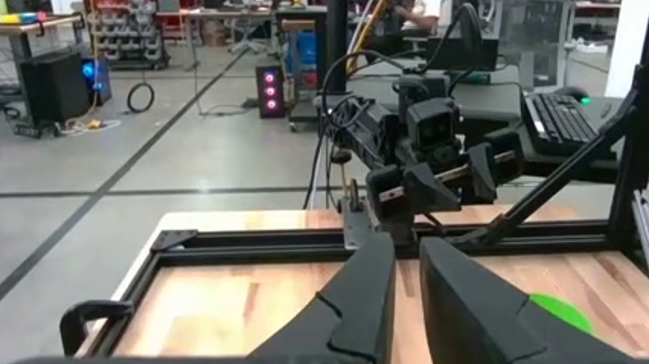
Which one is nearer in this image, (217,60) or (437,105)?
(437,105)

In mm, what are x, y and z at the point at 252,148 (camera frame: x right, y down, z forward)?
(-549, -260, 3853)

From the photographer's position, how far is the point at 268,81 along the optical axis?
451.5 cm

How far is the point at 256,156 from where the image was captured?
371.2cm

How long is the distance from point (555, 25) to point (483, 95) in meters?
2.623

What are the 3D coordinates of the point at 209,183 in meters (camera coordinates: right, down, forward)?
(-0.735, 0.008, 3.254)

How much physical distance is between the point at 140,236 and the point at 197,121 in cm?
209.1

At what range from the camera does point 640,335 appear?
0.581 metres

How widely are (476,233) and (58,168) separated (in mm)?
3509

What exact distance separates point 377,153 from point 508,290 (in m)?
0.658

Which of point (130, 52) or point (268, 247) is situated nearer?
point (268, 247)

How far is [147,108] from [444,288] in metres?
5.158

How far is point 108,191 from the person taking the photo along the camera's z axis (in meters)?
3.189

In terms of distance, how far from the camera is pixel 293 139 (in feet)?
13.224

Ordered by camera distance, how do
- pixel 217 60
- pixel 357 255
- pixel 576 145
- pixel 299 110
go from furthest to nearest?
pixel 217 60
pixel 299 110
pixel 576 145
pixel 357 255

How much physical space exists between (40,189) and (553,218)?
3.256 meters

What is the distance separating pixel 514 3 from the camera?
332.2 cm

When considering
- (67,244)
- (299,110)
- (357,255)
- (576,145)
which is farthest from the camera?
(299,110)

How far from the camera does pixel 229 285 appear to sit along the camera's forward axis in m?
0.720

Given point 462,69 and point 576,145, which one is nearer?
point 576,145

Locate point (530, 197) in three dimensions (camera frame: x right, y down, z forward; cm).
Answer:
(31.8, 2.3, 73.6)

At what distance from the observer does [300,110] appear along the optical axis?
4.497m

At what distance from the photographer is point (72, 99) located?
434.4 cm
